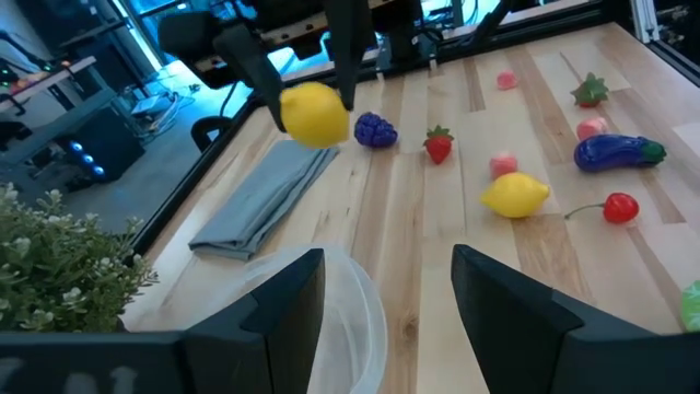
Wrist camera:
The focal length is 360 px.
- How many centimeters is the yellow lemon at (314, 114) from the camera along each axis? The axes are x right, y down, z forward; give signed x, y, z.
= (-2.5, -5.5, 22.8)
